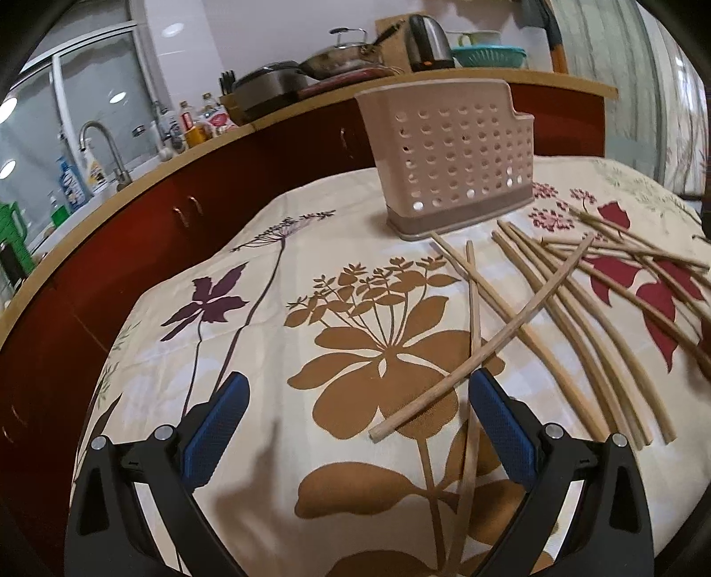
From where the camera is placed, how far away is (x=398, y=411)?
0.437ft

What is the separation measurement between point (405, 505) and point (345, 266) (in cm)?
20.3

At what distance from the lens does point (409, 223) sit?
25.0 centimetres

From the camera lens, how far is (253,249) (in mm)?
334

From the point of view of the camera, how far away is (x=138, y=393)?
0.193m

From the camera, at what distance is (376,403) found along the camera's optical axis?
145 mm

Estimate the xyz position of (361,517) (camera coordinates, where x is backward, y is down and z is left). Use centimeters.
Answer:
(-9.8, 10.4, -0.2)

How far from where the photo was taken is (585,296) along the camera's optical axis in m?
0.146

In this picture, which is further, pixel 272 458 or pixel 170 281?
pixel 170 281

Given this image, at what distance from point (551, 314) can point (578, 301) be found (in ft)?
0.100

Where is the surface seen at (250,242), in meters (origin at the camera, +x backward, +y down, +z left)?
(-0.354, -0.078, 0.149)

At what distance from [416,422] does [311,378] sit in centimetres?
7.3

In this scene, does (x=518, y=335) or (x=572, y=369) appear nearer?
(x=572, y=369)

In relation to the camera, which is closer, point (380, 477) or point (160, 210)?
point (380, 477)

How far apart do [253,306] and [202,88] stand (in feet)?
4.326

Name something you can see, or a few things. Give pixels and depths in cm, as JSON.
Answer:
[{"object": "holder", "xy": [453, 160], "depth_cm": 21.0}, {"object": "chopsticks", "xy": [497, 345], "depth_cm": 14.3}]

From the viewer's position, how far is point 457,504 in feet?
0.302

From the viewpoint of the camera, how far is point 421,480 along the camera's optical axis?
0.106 m
